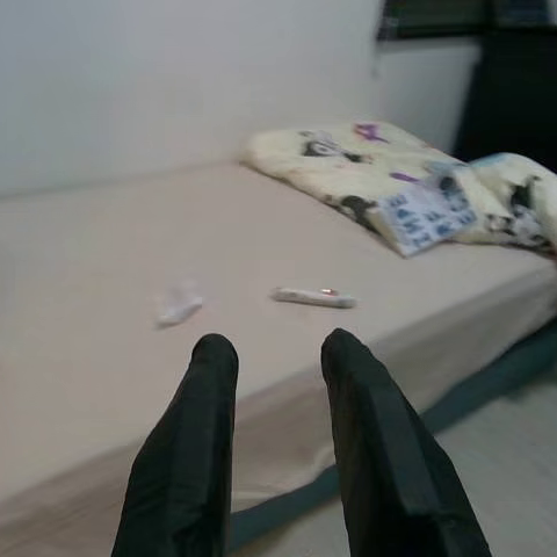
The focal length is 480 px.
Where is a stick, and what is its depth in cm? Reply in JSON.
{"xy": [315, 297], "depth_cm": 88.4}
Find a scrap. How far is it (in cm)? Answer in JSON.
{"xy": [179, 304], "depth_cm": 85.7}
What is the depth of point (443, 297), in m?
0.916
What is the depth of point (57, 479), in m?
0.616
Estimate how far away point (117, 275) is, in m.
0.930
